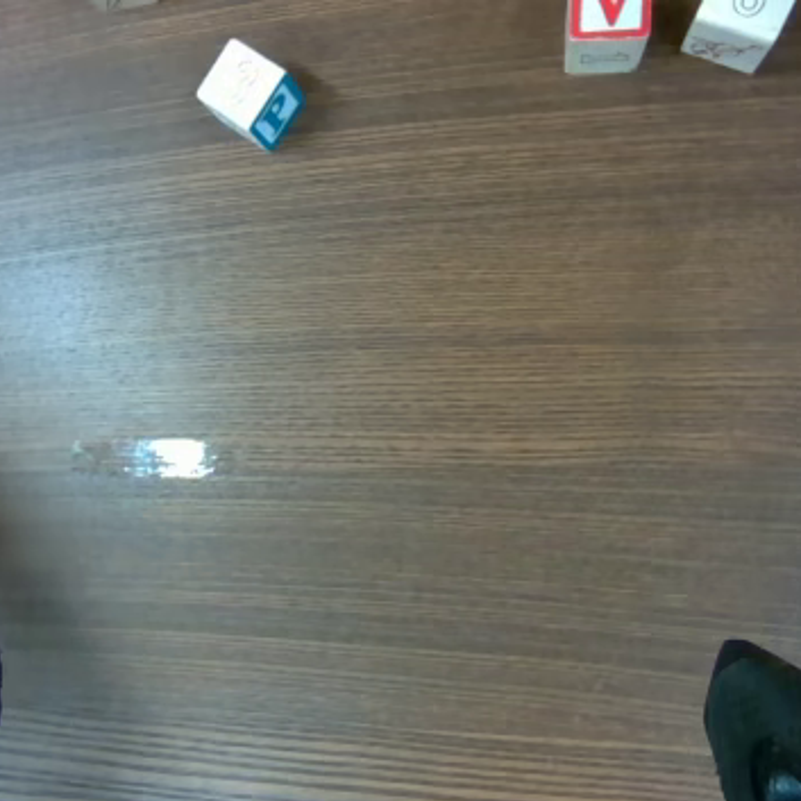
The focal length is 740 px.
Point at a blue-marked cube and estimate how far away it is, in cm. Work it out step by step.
Location: (253, 98)
Edges: (213, 68), (292, 121)
Size in pixels = sqrt((292 - 213)**2 + (121 - 68)**2) = 95 px
Real size ~ 4.1 cm
Depth = focal length * real size / size in pixels = 740 * 4.1 / 95 = 31.9 cm
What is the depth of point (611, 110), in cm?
31.2
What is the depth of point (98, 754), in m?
0.362
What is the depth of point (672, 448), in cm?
30.5
